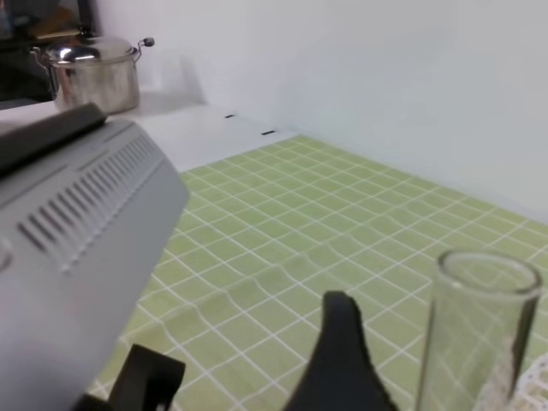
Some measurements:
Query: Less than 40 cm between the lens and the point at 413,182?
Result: No
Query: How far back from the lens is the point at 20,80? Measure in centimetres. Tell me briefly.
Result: Relative to the camera, the point at 20,80 sits at a depth of 181.9 cm.
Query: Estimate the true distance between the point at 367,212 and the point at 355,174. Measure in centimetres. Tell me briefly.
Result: The point at 355,174 lies at a distance from the point at 367,212 of about 13.6 cm.
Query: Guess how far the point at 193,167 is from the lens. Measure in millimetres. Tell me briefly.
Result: From the viewpoint of this photo, the point at 193,167 is 896 mm away.
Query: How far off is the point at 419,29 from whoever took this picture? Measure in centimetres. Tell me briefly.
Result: Measured from the camera, the point at 419,29 is 76.5 cm away.
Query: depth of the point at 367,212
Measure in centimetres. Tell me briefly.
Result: From where the picture was taken, the point at 367,212 is about 73.6 cm away.
